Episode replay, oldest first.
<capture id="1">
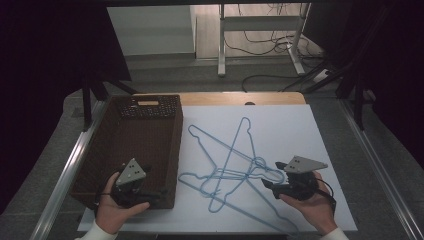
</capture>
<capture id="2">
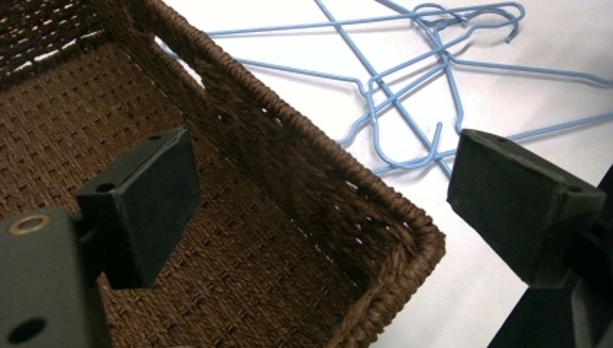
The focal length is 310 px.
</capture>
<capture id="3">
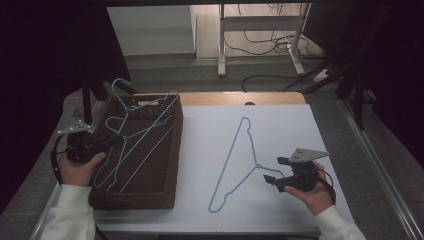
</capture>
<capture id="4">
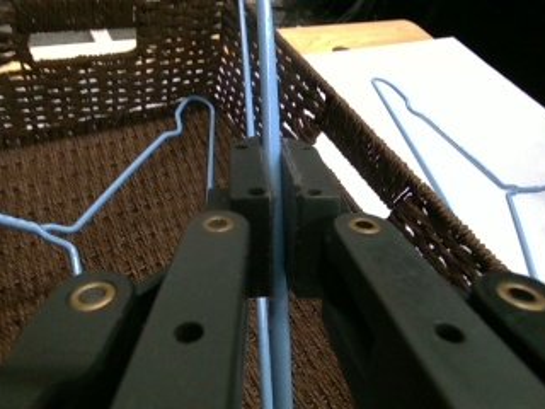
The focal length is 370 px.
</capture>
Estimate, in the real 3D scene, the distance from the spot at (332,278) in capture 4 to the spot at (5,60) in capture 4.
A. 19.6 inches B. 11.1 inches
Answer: B
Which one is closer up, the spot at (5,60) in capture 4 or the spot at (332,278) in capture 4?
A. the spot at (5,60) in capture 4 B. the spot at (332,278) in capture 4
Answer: B
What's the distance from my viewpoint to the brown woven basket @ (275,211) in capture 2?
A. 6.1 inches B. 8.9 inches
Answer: B
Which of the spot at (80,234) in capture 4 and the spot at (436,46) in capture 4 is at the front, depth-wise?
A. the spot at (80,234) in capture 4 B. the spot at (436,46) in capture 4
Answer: A
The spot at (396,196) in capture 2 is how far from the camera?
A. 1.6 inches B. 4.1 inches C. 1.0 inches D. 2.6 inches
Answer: B
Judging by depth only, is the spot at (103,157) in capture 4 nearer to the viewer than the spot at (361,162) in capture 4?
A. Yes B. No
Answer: B
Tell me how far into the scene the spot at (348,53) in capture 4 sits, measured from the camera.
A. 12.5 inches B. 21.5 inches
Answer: B
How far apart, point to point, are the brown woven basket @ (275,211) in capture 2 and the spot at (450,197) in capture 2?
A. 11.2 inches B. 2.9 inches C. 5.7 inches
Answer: C
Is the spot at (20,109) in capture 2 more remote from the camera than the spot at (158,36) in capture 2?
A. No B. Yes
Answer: B
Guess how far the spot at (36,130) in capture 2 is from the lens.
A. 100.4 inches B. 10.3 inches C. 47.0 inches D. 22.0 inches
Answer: B
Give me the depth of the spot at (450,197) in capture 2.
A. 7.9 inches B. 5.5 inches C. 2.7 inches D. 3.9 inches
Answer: D
